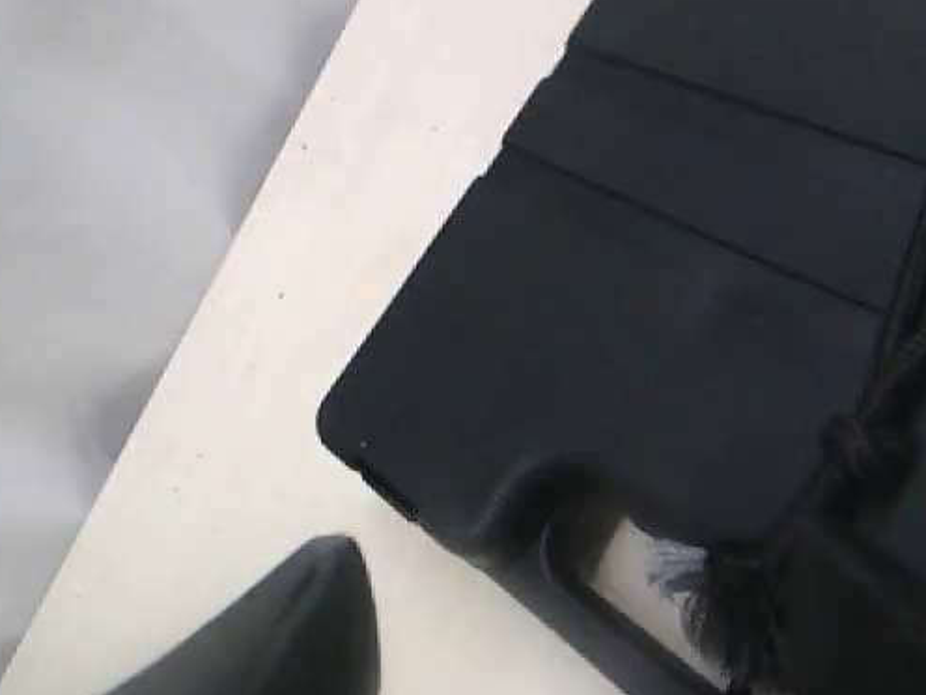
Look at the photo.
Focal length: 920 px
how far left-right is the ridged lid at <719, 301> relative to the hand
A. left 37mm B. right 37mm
B.
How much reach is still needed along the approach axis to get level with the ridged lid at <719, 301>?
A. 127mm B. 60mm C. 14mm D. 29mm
A.
